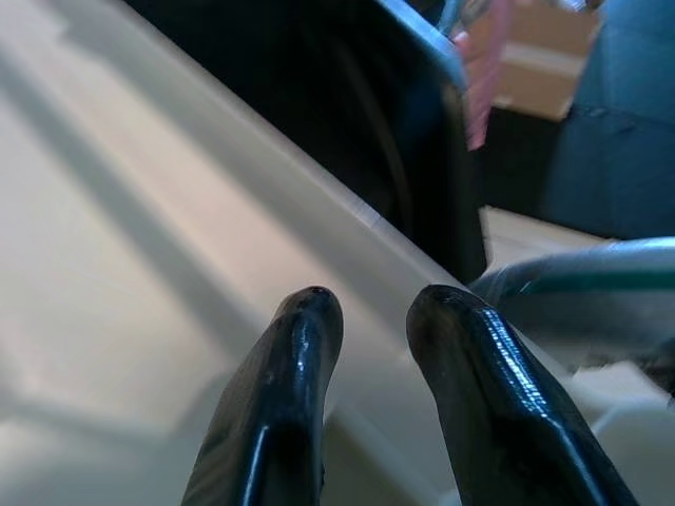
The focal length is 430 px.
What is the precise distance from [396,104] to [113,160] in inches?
5.39

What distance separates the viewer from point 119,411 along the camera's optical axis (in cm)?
12.4

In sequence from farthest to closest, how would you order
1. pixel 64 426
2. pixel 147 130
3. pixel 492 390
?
pixel 147 130 > pixel 64 426 > pixel 492 390

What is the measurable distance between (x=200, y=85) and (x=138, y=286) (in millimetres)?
102

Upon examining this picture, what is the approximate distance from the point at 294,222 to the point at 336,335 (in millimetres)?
80

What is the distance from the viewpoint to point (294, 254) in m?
0.16

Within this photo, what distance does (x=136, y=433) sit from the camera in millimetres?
121

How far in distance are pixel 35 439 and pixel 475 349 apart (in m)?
0.13

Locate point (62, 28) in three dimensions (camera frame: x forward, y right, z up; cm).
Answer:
(21.7, -14.6, 11.7)

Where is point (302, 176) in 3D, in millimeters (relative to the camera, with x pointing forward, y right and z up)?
(176, -17, 32)

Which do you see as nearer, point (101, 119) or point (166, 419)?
point (166, 419)

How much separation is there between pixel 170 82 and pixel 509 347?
0.20 m

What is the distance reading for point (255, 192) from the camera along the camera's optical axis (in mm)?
171

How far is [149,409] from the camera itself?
0.12 meters

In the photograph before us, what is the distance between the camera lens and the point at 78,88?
7.90 inches

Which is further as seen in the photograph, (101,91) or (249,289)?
(101,91)

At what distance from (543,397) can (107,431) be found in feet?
0.39

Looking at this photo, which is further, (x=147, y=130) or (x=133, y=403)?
(x=147, y=130)

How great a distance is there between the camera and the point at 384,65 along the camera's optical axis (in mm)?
221

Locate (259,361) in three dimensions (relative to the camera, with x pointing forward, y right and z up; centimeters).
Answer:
(7.0, -1.4, -1.8)

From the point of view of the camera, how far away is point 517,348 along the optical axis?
6.9 cm

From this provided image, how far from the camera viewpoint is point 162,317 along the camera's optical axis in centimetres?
14.1

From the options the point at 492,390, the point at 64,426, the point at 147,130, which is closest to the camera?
the point at 492,390
